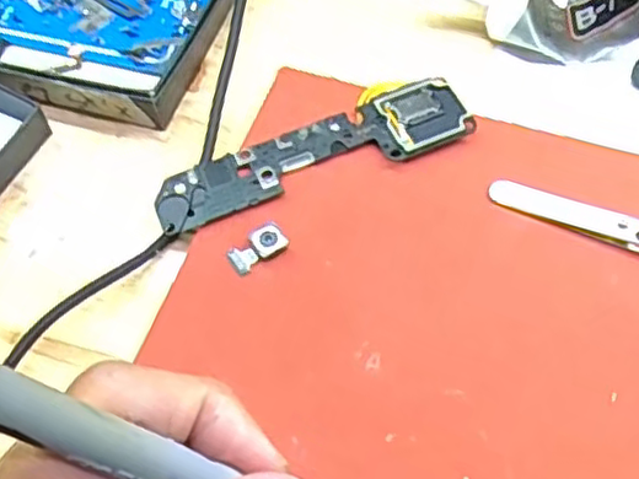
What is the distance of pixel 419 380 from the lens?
0.767 ft

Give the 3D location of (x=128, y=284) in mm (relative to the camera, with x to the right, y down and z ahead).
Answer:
(-63, 15, 265)

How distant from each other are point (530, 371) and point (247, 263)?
0.304ft

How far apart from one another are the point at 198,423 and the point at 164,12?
0.20 meters

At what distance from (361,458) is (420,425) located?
19mm

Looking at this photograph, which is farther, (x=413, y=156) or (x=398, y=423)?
(x=413, y=156)

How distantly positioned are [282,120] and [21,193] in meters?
0.10

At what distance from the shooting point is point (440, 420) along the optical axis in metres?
0.23

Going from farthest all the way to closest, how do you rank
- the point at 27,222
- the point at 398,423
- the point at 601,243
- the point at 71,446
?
the point at 27,222 → the point at 601,243 → the point at 398,423 → the point at 71,446

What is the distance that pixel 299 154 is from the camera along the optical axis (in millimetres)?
274

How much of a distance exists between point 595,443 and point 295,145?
5.32 inches

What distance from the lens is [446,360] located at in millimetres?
236

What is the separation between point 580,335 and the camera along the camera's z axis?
236 mm

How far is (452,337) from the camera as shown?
0.787ft

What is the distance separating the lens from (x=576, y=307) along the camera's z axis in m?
0.24

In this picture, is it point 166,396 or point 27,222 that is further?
point 27,222

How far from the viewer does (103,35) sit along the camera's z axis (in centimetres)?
31.1

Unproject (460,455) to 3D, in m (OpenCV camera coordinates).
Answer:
(0.039, 0.060, 0.221)

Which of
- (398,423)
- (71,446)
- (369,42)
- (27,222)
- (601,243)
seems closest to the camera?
(71,446)

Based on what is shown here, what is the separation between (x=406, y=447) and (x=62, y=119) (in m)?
0.17

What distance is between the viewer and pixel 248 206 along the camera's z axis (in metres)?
0.27

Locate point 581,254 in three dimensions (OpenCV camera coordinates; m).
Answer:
(0.083, 0.005, 0.250)

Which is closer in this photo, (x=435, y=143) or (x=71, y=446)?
(x=71, y=446)
